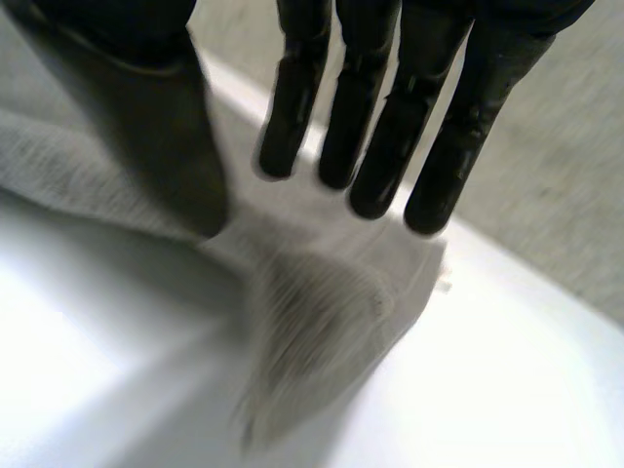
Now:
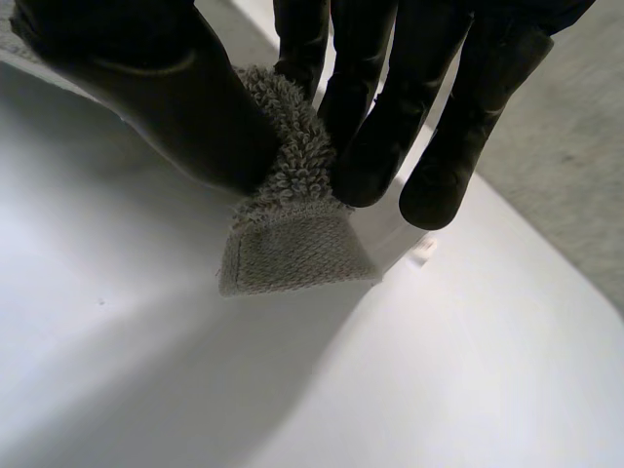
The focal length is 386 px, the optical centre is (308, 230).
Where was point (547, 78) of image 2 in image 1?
[507, 120]
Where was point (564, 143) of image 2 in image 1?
[537, 178]
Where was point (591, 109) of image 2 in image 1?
[555, 143]
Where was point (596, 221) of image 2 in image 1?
[587, 249]
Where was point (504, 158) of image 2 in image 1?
[483, 201]
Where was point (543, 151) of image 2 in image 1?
[519, 189]
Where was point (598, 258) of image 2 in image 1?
[598, 285]
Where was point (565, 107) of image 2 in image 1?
[531, 145]
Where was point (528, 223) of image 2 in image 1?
[521, 261]
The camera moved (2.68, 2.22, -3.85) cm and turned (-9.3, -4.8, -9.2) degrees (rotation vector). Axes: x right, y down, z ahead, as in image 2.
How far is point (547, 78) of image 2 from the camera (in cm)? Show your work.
In image 1: (507, 120)
Lens distortion: small
Corrected for the turn = (507, 120) rotated by (9.3, 4.8, 9.2) degrees = (585, 81)
Parallax in x = 585 - 547 = 38 px
Pixels from centre = 585 - 308 = 277 px
Depth = (focal length * move right - pixels from centre * move ahead) / parallax = (386 * 2.68 - 277 * (-3.85)) / 38 = (1034.48 - (-1066.45)) / 38 = 2100.93 / 38 = 55.3 cm
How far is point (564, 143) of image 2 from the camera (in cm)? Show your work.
In image 1: (537, 178)
Lens distortion: small
Corrected for the turn = (537, 178) rotated by (9.3, 4.8, 9.2) degrees = (602, 152)
Parallax in x = 602 - 564 = 38 px
Pixels from centre = 602 - 308 = 294 px
Depth = (focal length * move right - pixels from centre * move ahead) / parallax = (386 * 2.68 - 294 * (-3.85)) / 38 = (1034.48 - (-1131.9)) / 38 = 2166.38 / 38 = 57.0 cm
